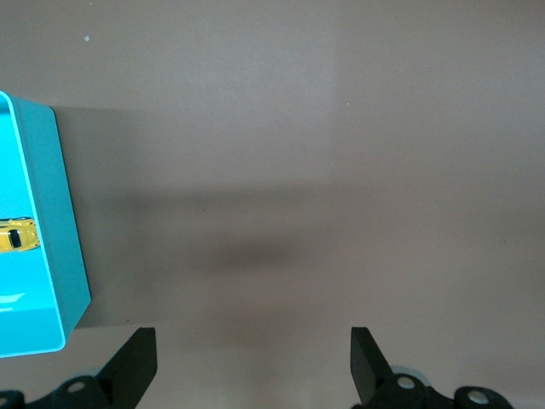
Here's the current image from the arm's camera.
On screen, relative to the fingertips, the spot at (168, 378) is lower.
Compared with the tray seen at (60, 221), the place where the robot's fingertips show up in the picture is lower.
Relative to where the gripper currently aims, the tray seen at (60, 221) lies 27cm to the left and 2cm up.
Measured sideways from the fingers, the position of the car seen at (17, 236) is 34cm to the left.
